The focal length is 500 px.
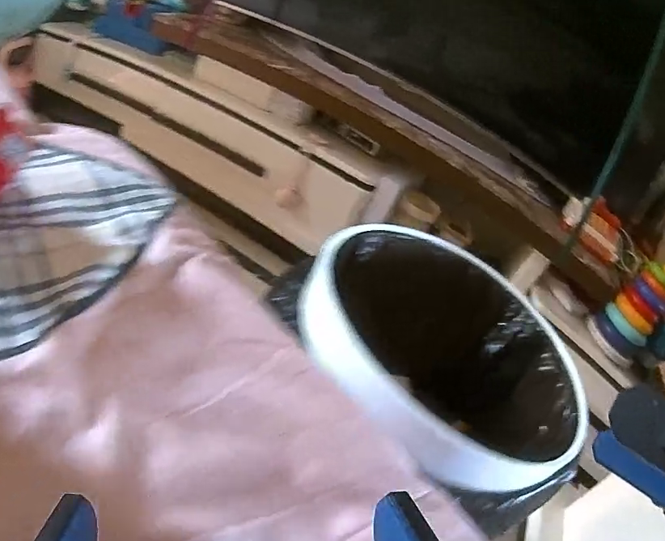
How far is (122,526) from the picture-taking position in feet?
0.452

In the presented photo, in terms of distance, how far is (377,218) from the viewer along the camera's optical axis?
3.559 feet

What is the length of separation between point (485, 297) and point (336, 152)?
775mm

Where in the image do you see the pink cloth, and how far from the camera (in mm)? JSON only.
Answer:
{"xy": [148, 466], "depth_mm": 160}

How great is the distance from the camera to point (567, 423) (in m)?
0.291

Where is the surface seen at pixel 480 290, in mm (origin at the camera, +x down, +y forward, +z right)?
(12, 378, 116)

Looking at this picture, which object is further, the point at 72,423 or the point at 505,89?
the point at 505,89

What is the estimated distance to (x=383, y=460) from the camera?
207 millimetres

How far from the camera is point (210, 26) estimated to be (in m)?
1.170

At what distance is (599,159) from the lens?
1013 millimetres

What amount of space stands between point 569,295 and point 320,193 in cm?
60.0

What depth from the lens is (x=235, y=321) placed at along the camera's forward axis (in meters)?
0.234

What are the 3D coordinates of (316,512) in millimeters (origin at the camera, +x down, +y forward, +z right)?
(92, 176, -4)

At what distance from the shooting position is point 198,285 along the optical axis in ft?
0.805

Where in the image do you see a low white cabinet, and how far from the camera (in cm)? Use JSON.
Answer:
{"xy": [229, 142], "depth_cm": 114.0}

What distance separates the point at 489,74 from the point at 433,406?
930 mm

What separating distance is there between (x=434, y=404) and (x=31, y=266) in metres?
0.312

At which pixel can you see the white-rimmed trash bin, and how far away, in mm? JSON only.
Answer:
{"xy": [391, 385], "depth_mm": 221}

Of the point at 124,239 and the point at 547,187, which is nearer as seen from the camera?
the point at 124,239

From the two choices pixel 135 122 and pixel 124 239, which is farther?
pixel 135 122
